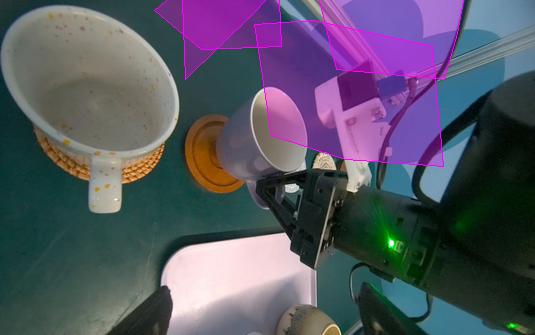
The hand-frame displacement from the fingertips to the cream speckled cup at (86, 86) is 17.1 centimeters left, 8.3 centimeters up and 14.3 centimeters forward.
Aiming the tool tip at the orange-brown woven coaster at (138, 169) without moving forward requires 14.0 centimeters left and 0.4 centimeters up.
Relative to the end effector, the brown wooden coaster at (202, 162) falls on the left.
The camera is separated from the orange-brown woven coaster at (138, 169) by 21.2 centimeters.
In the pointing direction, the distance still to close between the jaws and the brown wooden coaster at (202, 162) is 18.2 centimeters.
